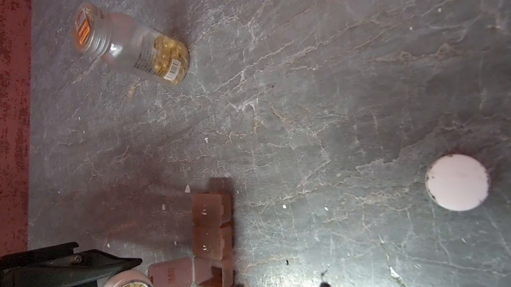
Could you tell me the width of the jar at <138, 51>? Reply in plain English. The jar at <138, 51> is roughly 1.9 inches across.
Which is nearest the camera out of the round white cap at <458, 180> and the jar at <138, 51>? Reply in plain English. Of the round white cap at <458, 180> and the jar at <138, 51>, the shallower in depth is the round white cap.
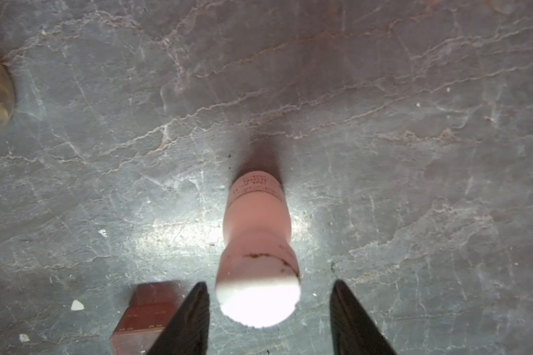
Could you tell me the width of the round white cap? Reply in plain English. The round white cap is roughly 1.2 inches across.
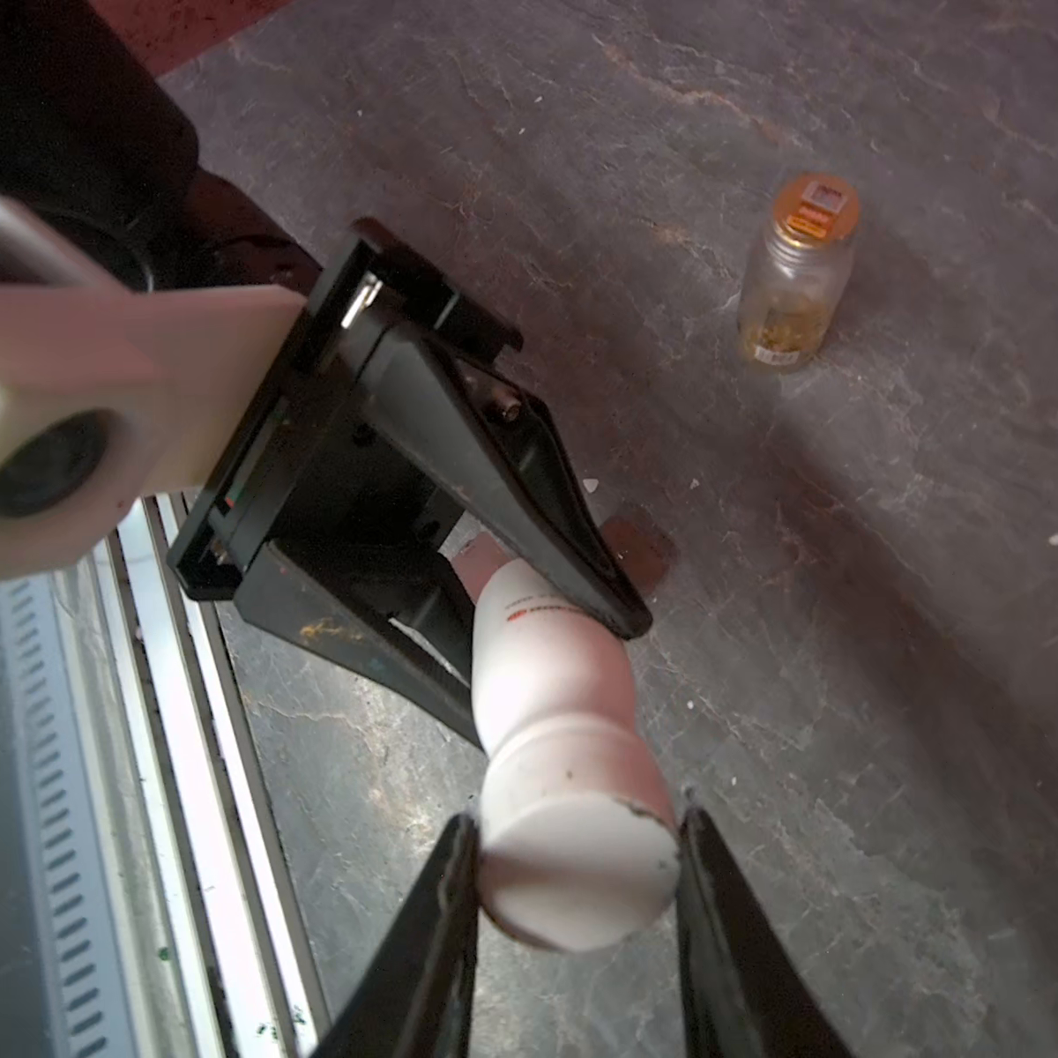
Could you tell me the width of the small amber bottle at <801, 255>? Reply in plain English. The small amber bottle at <801, 255> is roughly 1.9 inches across.
